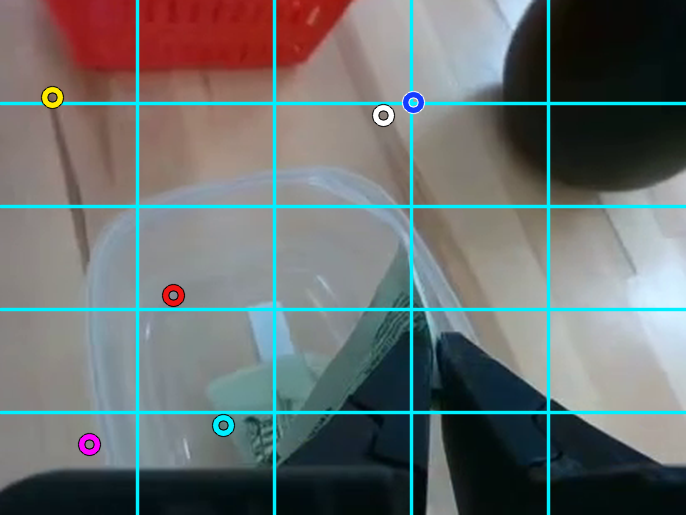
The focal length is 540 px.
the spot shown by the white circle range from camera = 243 mm
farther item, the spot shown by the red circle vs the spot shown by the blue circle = the spot shown by the blue circle
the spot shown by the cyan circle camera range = 172 mm
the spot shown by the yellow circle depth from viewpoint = 201 mm
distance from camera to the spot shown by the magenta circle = 161 mm
